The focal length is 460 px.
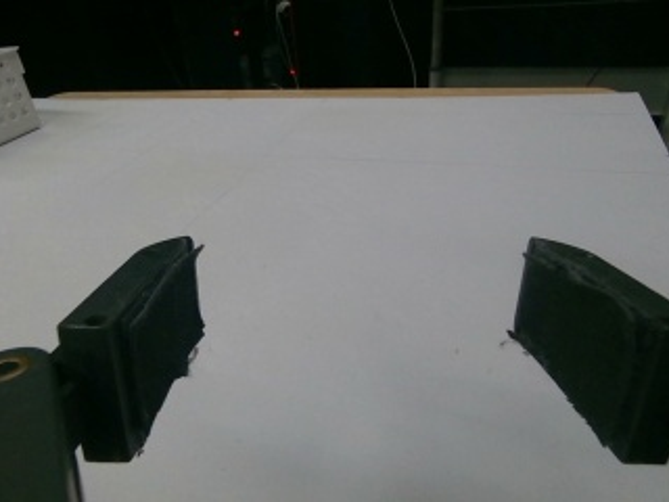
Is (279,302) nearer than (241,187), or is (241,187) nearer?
(279,302)

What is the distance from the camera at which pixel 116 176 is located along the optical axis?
359 millimetres

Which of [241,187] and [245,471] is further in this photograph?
[241,187]

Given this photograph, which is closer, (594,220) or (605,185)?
(594,220)

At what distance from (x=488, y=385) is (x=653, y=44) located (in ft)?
5.303

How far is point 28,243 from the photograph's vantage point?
28.4 centimetres

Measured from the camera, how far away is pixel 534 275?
0.315ft

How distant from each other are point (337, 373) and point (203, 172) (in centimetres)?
22.8

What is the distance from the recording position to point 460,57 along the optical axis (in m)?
1.564

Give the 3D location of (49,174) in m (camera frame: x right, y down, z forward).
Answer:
(-0.244, -0.065, 0.379)

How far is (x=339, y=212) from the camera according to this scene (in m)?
0.277

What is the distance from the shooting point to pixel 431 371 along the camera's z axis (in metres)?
0.173

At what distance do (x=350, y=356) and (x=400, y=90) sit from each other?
1.348ft

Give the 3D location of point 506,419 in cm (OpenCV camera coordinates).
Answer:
(5.8, 5.7, 15.3)

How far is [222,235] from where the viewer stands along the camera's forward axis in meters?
0.268

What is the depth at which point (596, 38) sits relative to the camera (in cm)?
139.5

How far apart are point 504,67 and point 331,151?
1413mm

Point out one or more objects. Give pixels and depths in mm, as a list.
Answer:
- white table (350, 189): 300 mm
